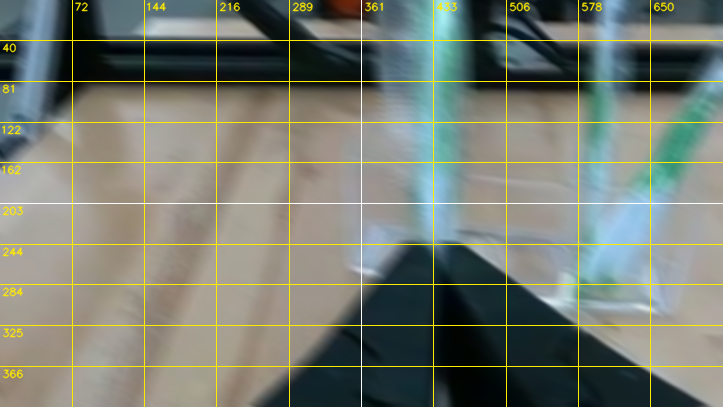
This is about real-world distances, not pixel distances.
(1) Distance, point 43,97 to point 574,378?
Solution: 0.589 m.
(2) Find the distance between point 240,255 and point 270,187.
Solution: 0.076 m.
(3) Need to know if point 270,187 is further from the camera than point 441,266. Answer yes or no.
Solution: Yes.
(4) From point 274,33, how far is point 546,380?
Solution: 0.571 m.
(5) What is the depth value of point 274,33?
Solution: 0.603 m.
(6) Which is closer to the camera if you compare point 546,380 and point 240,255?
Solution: Point 546,380.
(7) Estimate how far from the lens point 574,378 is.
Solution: 0.065 m.
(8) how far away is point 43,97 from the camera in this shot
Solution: 0.571 m.
